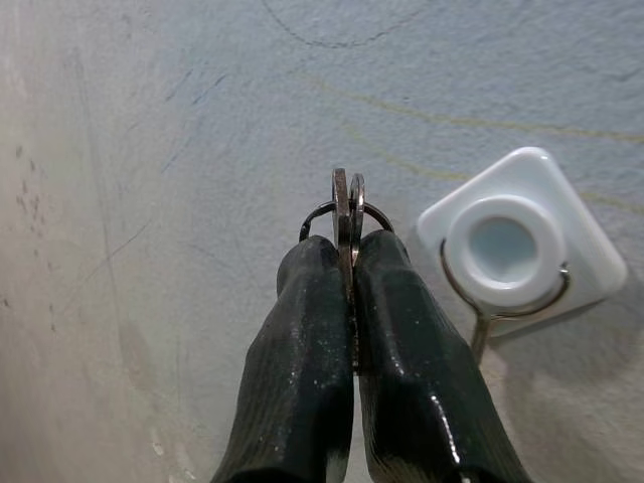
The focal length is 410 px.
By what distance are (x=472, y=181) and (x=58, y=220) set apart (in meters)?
0.366

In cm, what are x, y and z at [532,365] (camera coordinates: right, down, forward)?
(5.6, 3.4, 10.8)

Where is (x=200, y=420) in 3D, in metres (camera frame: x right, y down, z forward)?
(-0.072, 0.108, 0.238)

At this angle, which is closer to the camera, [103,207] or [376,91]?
[376,91]

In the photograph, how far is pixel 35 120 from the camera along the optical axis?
13.71 inches

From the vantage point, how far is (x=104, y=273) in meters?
0.301

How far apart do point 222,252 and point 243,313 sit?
30 mm

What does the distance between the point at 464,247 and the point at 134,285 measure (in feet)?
0.758

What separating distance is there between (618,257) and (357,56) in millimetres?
89

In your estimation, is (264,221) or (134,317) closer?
(264,221)

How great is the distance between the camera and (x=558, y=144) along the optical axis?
9.4 cm

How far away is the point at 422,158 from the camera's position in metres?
0.117

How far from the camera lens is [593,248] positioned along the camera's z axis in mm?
90

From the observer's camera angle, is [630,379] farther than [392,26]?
No

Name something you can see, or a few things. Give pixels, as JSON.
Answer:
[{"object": "thin metal key ring", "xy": [373, 210]}]

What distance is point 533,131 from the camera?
0.097 m

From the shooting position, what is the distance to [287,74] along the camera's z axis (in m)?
0.146

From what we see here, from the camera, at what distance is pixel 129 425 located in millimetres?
321
